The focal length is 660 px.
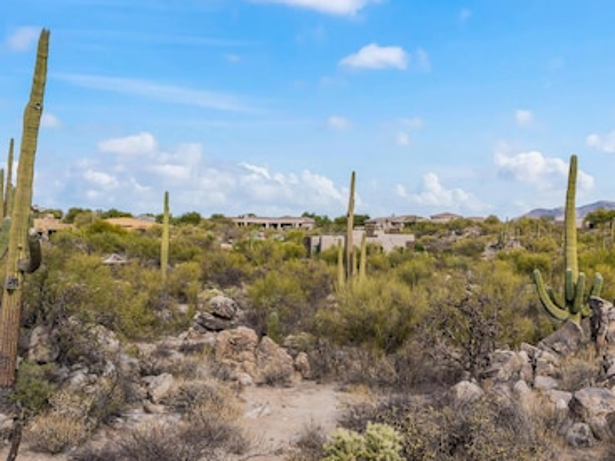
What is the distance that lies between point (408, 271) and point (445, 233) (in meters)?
29.3

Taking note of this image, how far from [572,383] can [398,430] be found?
4.50 metres

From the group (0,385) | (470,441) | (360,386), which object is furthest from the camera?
(360,386)

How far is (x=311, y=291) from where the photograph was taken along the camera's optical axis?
1941cm

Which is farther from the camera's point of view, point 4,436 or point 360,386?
point 360,386

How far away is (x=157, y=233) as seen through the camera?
37.6m

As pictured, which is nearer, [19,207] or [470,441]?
[470,441]

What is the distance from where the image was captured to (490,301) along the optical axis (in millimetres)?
12984

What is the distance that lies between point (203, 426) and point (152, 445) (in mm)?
1872

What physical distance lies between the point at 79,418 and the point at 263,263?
17905 millimetres

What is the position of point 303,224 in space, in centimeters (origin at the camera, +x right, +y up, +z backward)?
(-37, 55, -6709)

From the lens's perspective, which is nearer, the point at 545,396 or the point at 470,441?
the point at 470,441

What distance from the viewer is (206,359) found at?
42.1 feet

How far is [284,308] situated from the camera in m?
16.6

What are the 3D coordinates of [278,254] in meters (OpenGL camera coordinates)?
(-1.22, -1.05, -28.36)

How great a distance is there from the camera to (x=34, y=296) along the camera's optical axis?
37.7 feet

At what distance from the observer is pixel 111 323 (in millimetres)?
12938

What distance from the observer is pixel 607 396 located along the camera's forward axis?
918 cm

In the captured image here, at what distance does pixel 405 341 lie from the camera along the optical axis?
44.0 feet

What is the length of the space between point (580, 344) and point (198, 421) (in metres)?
7.82

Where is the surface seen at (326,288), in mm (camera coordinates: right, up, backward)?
(594, -1753, -20016)

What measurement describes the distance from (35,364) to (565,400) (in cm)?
793

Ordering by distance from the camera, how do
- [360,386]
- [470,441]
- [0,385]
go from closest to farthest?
[470,441] < [0,385] < [360,386]
